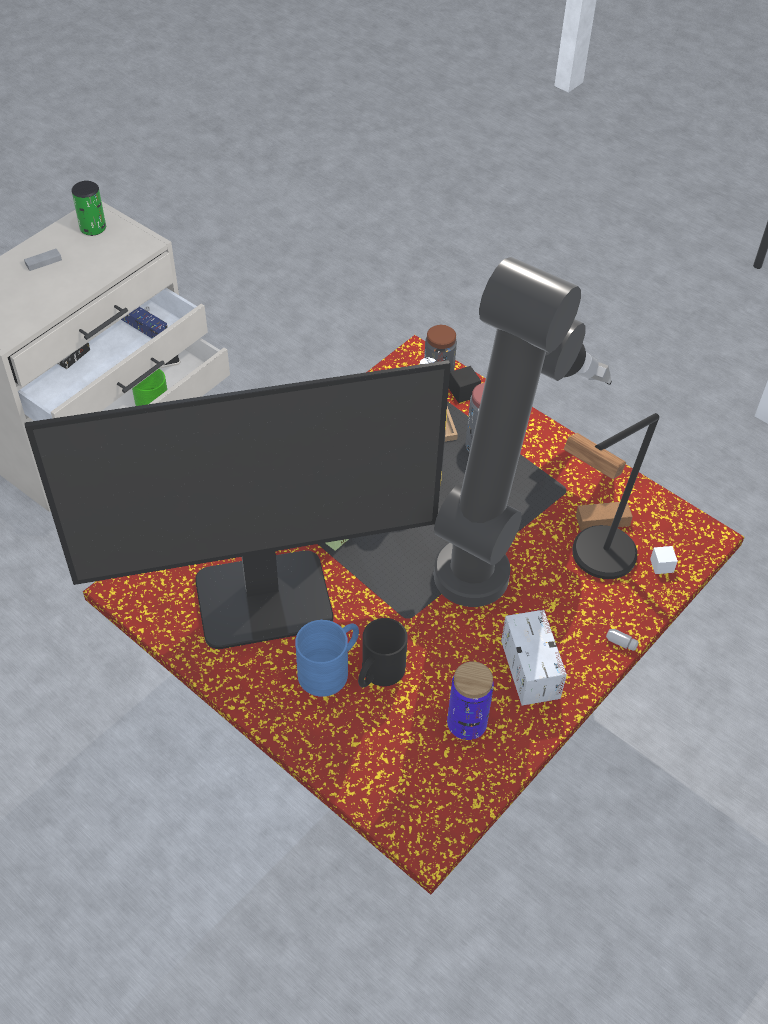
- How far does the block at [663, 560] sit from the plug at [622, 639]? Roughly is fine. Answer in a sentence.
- The 3D distance between the plug at [622, 639] and the block at [663, 560] comes to 0.2 meters.
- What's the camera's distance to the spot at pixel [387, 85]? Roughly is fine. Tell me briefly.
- The spot at pixel [387, 85] sits 4.5 meters from the camera.
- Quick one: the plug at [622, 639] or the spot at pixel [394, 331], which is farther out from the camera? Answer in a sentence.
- Between the spot at pixel [394, 331] and the plug at [622, 639], the object deeper in the scene is the spot at pixel [394, 331].
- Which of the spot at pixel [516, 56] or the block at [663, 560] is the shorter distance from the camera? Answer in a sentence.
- In the comparison between the spot at pixel [516, 56] and the block at [663, 560], the closer to the camera is the block at [663, 560].
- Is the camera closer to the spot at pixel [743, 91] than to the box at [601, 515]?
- No
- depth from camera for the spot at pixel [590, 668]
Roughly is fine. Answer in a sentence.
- The distance between the camera and the spot at pixel [590, 668] comes out to 2.0 meters.
